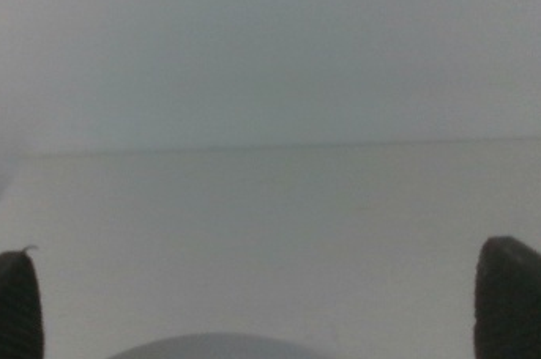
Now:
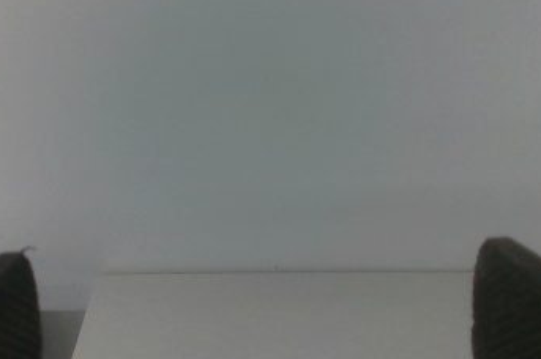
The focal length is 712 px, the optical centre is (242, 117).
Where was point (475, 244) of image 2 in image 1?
[395, 110]
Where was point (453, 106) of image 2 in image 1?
out of view
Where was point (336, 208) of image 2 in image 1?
[256, 65]
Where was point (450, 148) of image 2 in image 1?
out of view
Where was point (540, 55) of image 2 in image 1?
out of view
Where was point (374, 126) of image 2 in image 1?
out of view
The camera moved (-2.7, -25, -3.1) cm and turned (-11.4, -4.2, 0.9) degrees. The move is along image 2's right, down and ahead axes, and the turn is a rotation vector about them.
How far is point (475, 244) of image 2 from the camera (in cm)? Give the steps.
Same point in image 1: (395, 110)
Lens distortion: small
With the camera's turn undone = (395, 110) rotated by (11.4, 4.2, -0.9) degrees = (454, -38)
Parallax in y = -38 − 244 = -282 px
Pixels from centre = -38 − 117 = -155 px
Depth = (focal length × move down − pixels from centre × move ahead) / parallax = (712 × (-25) − (-155) × (-3.1)) / (-282) = (-17800 − 480.5) / (-282) = -18280.5 / (-282) = 64.8 cm
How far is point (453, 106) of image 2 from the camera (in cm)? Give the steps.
Same point in image 1: out of view, so can't triangulate
Depth by eye ≈ 57.0 cm
